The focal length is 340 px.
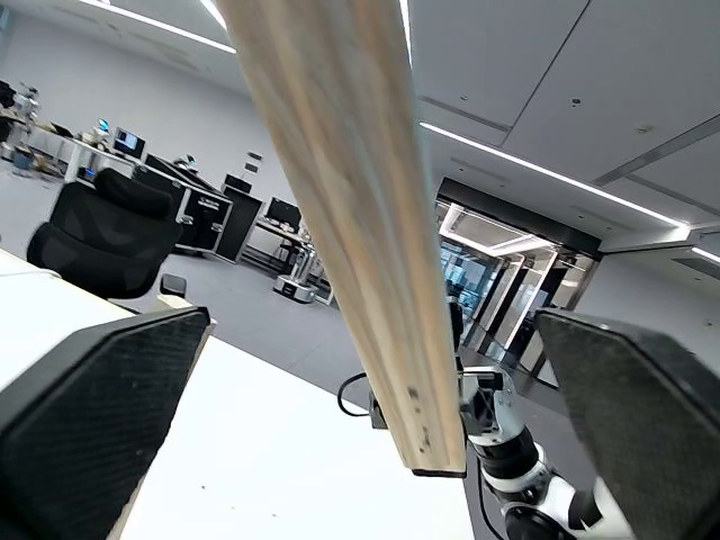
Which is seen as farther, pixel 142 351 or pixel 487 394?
pixel 487 394

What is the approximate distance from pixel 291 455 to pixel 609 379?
1.692 ft

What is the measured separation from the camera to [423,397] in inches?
4.86

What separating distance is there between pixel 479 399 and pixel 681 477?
0.307 metres

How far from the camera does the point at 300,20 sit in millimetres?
59

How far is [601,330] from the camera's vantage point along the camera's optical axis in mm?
67

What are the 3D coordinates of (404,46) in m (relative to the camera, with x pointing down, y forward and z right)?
(-0.047, 0.065, 0.007)

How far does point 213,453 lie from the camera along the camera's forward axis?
44.2cm

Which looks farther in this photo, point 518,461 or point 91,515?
point 518,461

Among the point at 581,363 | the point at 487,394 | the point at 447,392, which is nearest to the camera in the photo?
the point at 581,363

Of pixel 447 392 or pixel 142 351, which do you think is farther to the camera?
pixel 447 392

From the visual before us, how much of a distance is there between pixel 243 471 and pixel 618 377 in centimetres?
47.6

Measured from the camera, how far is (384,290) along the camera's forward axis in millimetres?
96

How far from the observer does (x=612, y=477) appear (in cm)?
6.2

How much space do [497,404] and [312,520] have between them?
0.262 m

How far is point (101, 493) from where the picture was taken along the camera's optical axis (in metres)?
0.053

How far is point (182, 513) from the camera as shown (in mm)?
349

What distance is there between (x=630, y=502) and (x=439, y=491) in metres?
0.594

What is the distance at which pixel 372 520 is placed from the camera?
1.465 feet

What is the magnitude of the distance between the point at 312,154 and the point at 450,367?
81 millimetres

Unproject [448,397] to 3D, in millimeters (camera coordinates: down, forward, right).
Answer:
(38, 125, 30)

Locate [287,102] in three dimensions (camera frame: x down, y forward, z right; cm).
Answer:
(-3.7, 6.6, -1.6)

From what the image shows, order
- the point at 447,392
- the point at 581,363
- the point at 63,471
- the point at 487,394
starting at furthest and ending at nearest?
the point at 487,394 → the point at 447,392 → the point at 581,363 → the point at 63,471
